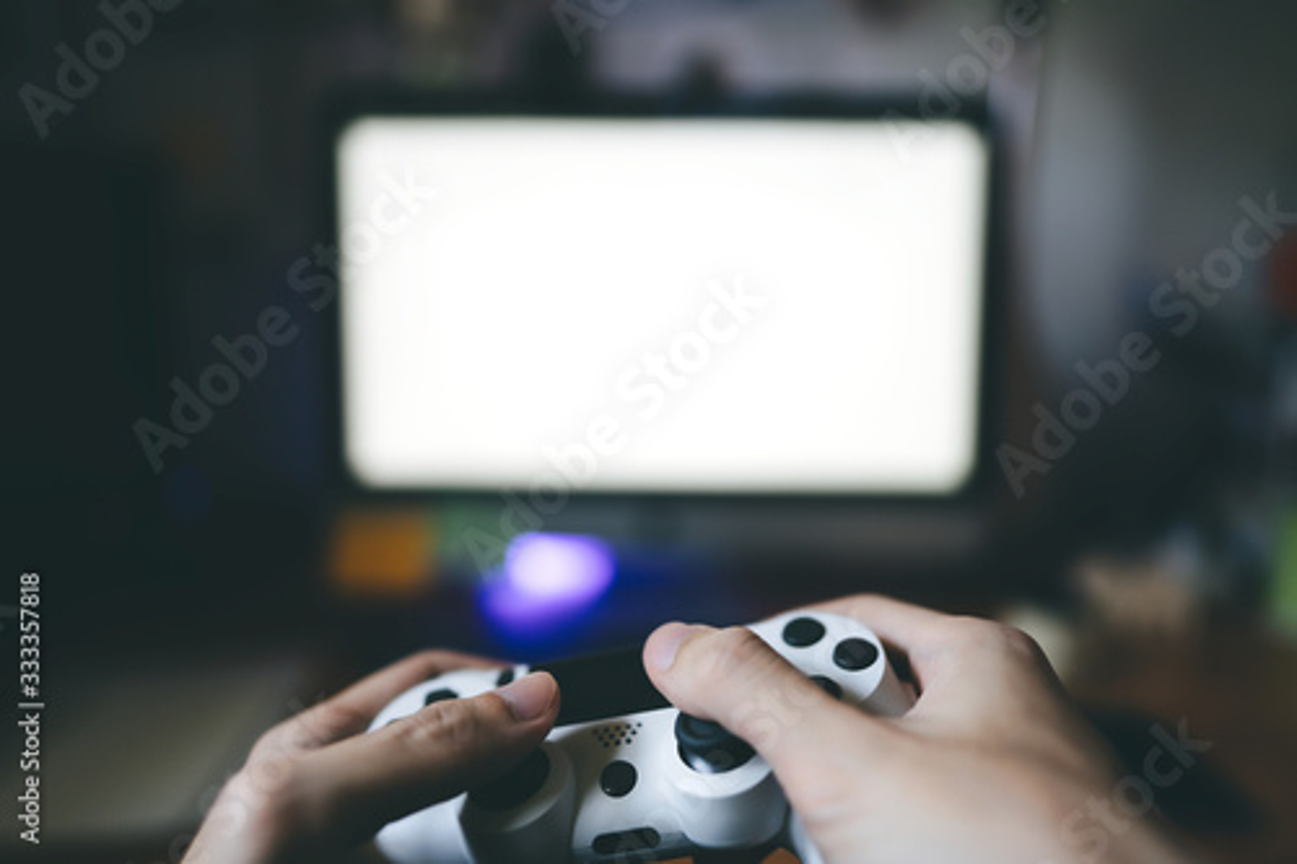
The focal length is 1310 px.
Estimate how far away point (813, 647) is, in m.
0.370
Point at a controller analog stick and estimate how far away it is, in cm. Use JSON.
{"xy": [709, 745], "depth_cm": 34.8}
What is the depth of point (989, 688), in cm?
34.2
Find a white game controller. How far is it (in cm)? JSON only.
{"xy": [636, 764], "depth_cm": 35.9}
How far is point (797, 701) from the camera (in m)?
0.332
